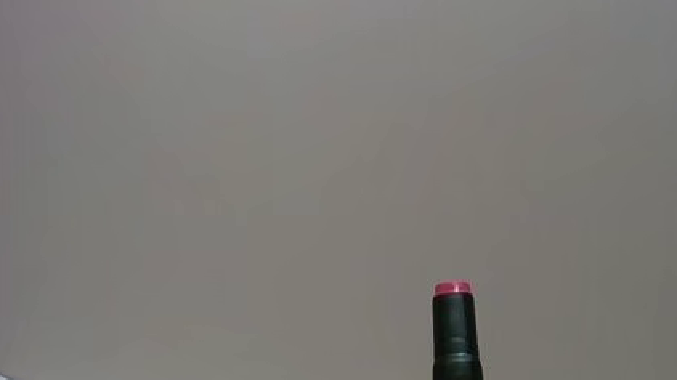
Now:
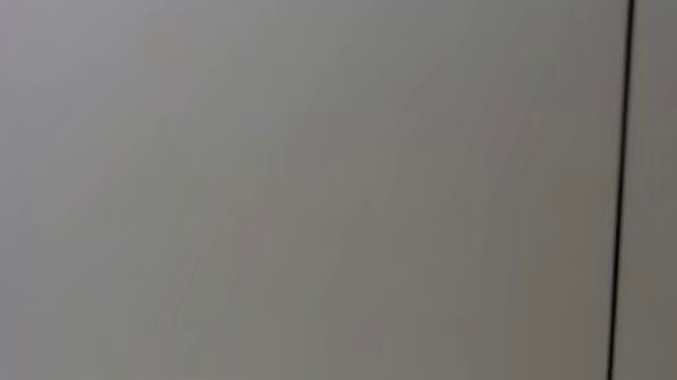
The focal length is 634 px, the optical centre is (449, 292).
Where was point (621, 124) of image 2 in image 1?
out of view
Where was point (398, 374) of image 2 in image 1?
out of view
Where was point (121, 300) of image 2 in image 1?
[409, 251]
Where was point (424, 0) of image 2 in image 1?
out of view
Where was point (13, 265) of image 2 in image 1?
[311, 198]
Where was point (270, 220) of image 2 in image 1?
[616, 174]
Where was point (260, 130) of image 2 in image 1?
[634, 61]
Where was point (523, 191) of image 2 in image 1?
out of view
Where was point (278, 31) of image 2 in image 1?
out of view
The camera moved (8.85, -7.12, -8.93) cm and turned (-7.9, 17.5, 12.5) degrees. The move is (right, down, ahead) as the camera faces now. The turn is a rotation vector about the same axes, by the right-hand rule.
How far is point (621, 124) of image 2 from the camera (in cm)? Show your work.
In image 1: out of view, so can't triangulate
Estimated depth ≈ 37.0 cm
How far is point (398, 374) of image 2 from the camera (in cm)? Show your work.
In image 1: out of view, so can't triangulate
Estimated depth ≈ 45.7 cm
